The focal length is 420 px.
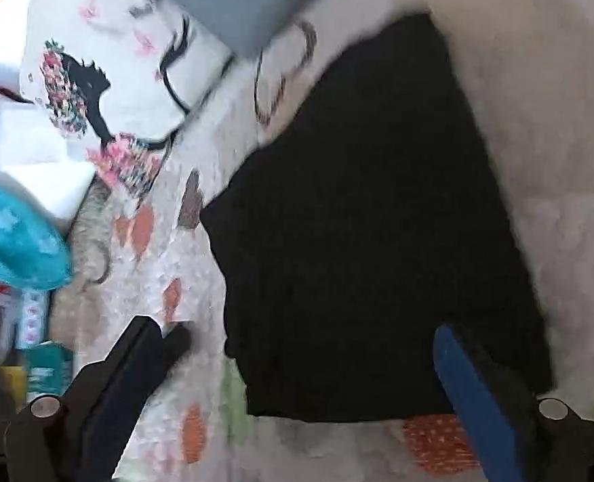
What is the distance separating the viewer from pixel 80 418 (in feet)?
0.240

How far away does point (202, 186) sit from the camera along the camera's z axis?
479 mm

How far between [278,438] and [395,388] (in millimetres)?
136

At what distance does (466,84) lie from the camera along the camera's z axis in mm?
208

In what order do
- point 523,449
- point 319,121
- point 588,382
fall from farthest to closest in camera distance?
point 319,121
point 588,382
point 523,449

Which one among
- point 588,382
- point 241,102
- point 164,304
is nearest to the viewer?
point 588,382

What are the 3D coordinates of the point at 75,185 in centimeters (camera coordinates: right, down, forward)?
(-46.4, -11.0, 78.3)

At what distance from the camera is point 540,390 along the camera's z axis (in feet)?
0.412

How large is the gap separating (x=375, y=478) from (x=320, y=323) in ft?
0.301

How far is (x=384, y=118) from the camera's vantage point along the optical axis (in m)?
0.186

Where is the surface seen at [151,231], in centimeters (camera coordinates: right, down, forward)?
(-21.4, -1.2, 59.0)

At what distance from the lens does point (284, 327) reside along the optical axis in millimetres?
207

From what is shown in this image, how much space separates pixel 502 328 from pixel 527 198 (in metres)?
0.068

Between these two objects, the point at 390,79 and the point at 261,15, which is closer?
the point at 390,79

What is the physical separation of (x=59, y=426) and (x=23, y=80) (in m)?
0.778

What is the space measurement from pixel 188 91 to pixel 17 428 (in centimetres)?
48.7

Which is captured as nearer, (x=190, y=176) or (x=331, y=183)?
(x=331, y=183)

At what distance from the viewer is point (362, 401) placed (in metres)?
0.168

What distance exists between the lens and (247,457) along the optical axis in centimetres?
28.6

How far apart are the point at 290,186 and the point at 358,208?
0.050 meters

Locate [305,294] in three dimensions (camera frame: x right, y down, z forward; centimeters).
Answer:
(0.4, 2.6, 20.0)

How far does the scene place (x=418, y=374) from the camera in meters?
0.151

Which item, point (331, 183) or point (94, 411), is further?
point (331, 183)
